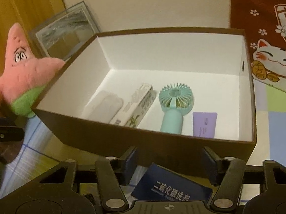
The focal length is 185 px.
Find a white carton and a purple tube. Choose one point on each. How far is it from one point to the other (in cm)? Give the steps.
White carton: pixel (136, 108), depth ≈ 32.6 cm
Purple tube: pixel (205, 124), depth ≈ 31.7 cm
Gap across the image ≈ 12.4 cm
Depth gap = 32.6 − 31.7 = 0.9 cm
Straight-line distance = √(gap across the image² + depth gap²) = √(12.4² + 0.9²) = 12.4 cm
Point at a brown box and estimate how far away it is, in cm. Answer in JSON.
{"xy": [144, 142], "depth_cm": 20.8}
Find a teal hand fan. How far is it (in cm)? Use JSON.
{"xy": [174, 103], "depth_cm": 32.4}
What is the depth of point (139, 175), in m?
0.28
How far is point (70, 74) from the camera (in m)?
0.34
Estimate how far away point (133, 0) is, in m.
0.50
